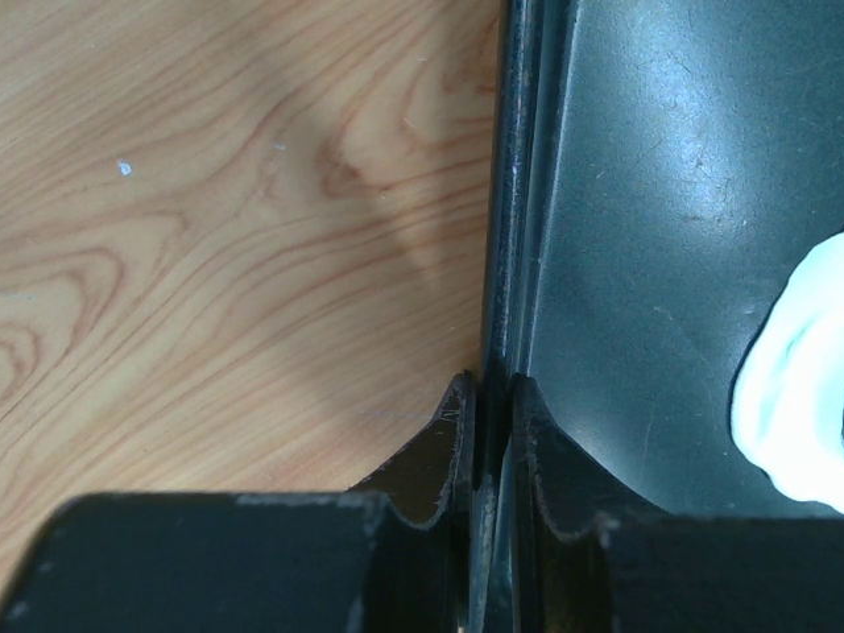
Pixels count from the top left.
Current distance from fingertips to the black tray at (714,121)?
It measures 3.2 inches.
